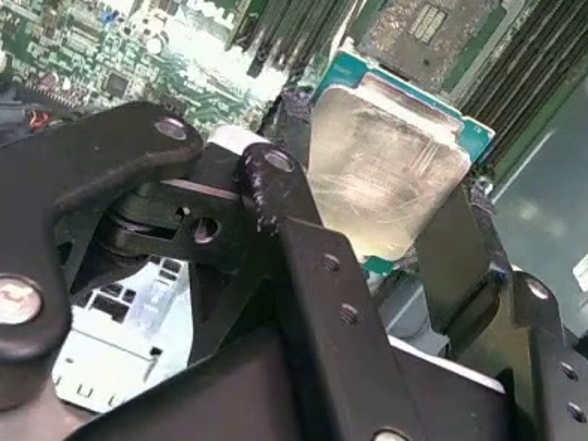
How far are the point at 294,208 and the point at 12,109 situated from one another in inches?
11.70

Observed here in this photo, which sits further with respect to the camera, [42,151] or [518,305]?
[518,305]

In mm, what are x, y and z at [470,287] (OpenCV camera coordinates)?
(38, 14, 125)

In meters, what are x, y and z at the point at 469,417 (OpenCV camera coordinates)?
(0.025, 0.028, 0.082)

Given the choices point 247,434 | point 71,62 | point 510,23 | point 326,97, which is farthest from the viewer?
point 71,62

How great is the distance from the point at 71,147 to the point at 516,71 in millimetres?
277

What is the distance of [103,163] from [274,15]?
236mm

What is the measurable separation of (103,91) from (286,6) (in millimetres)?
115

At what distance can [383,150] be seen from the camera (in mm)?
143

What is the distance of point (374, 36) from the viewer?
0.30 m

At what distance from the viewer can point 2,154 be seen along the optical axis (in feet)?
0.26

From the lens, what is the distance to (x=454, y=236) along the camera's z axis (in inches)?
5.52

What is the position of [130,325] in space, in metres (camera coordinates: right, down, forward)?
(-0.089, 0.058, 0.335)

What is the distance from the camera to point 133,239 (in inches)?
3.96

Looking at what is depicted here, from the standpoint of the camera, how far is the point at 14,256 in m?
0.07

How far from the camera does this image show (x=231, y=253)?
10.9cm

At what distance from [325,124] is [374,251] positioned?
1.55 inches

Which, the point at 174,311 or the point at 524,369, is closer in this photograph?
the point at 524,369

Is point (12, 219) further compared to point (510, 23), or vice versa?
point (510, 23)

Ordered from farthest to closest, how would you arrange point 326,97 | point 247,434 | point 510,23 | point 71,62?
1. point 71,62
2. point 510,23
3. point 326,97
4. point 247,434

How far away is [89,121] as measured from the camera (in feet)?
0.32

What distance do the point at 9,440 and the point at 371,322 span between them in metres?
0.04

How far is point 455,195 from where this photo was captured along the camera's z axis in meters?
0.15
